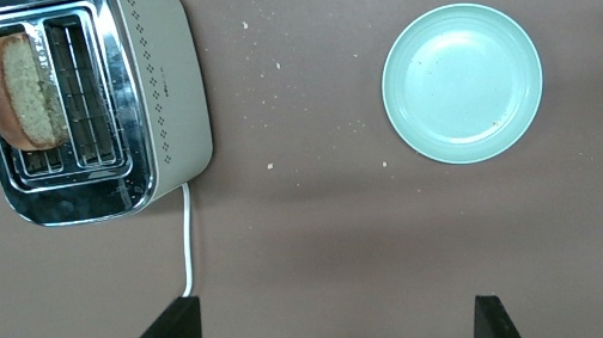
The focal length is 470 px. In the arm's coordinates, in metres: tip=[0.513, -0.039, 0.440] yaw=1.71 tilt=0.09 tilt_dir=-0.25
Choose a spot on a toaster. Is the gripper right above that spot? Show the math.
Toaster: pixel (108, 32)
Going straight down, the gripper lands at: (372, 120)
Offset right in the image: about -0.230 m
Offset up in the image: about 0.111 m
Image right, in the arm's axes = (cos(yaw), sin(yaw)) = (cos(1.71), sin(1.71)) = (-0.139, 0.990)
Image up, in the arm's axes = (-sin(yaw), cos(yaw)) = (-0.990, -0.139)
Move = offset right * image right + offset up * image up = -0.230 * (-0.139, 0.990) + 0.111 * (-0.990, -0.139) = (-0.078, -0.243) m
Target = tip + move = (0.513, -0.039) + (-0.078, -0.243) = (0.435, -0.282) m
Length of the move = sqrt((-0.078)^2 + (-0.243)^2) = 0.255 m
Lined up (within 0.02 m)? 0.255 >= 0.02, so no
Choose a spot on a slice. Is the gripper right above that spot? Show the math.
Slice: pixel (23, 102)
Going straight down, the gripper lands at: (372, 120)
Offset right in the image: about -0.290 m
Offset up in the image: about 0.054 m
Image right, in the arm's axes = (cos(yaw), sin(yaw)) = (cos(1.71), sin(1.71)) = (-0.139, 0.990)
Image up, in the arm's axes = (-sin(yaw), cos(yaw)) = (-0.990, -0.139)
Move = offset right * image right + offset up * image up = -0.290 * (-0.139, 0.990) + 0.054 * (-0.990, -0.139) = (-0.013, -0.295) m
Target = tip + move = (0.513, -0.039) + (-0.013, -0.295) = (0.500, -0.334) m
Length of the move = sqrt((-0.013)^2 + (-0.295)^2) = 0.295 m
Lined up (within 0.02 m)? 0.295 >= 0.02, so no
